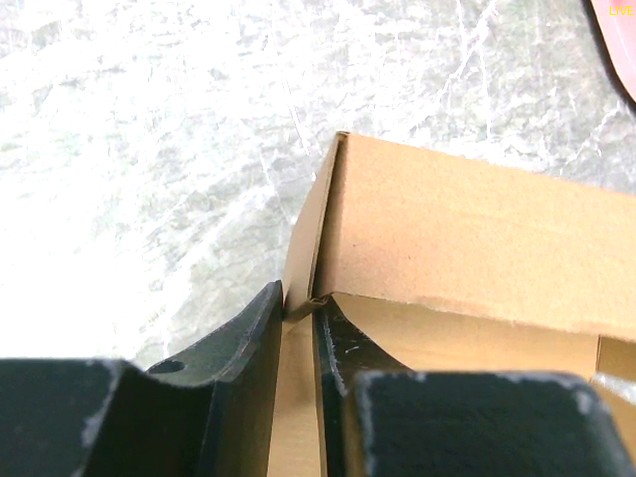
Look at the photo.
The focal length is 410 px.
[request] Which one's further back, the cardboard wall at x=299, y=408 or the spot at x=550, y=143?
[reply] My answer is the spot at x=550, y=143.
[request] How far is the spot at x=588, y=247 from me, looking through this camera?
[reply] Somewhere near 12.1 centimetres.
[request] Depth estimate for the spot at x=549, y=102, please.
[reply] Close to 42.4 centimetres.
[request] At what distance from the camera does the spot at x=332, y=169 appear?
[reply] Roughly 11.1 centimetres from the viewpoint.
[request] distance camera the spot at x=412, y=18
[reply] 37.4 centimetres or so.
